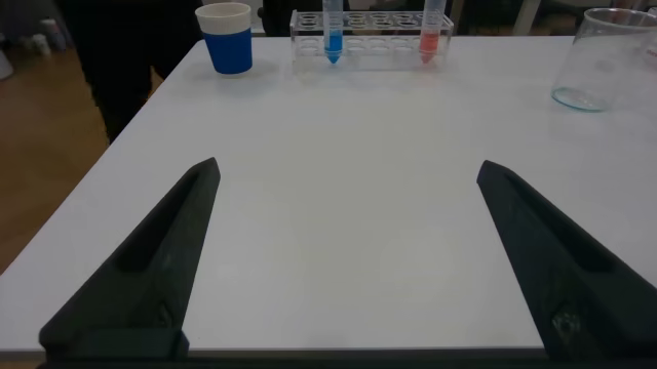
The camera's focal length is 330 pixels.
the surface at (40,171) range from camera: 1477 millimeters
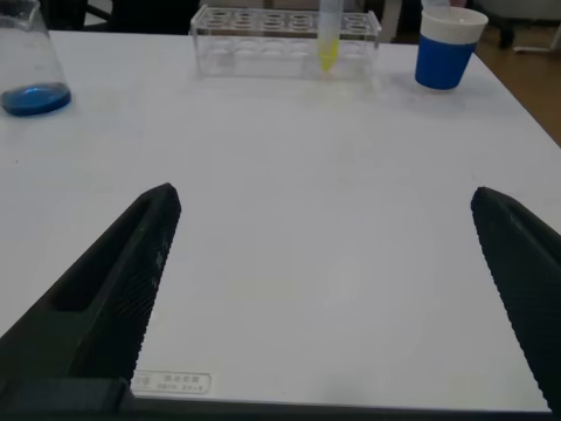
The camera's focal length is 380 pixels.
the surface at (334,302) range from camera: 265 millimeters
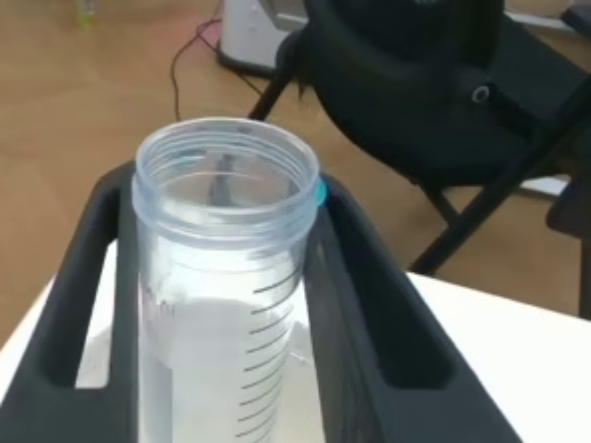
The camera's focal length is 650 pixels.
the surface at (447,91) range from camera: 779 millimeters
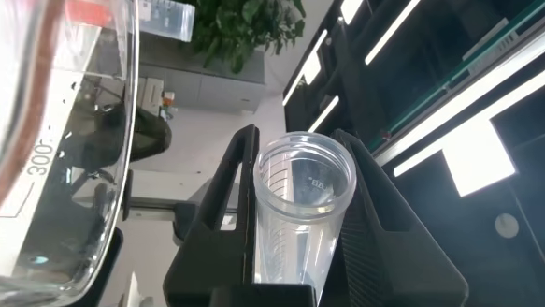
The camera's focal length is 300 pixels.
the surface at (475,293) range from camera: 2977 millimeters
